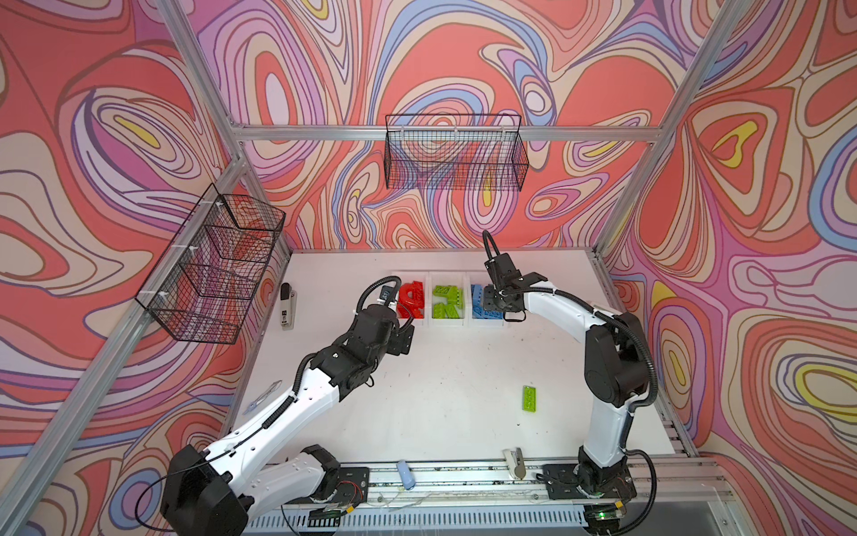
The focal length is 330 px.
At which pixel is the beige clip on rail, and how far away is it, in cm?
(516, 467), 75.2 cm
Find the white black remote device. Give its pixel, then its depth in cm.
(288, 297), 104.0 cm
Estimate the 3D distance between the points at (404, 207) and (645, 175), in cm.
77.6
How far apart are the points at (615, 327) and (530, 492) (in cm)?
45.2
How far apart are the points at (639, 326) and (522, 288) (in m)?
0.223
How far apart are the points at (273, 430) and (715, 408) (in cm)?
95.3
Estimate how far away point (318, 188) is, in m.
1.080
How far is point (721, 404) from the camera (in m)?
0.754
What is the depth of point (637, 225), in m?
1.070
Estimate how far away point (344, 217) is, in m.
1.175
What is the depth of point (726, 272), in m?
0.736
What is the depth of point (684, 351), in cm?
86.3
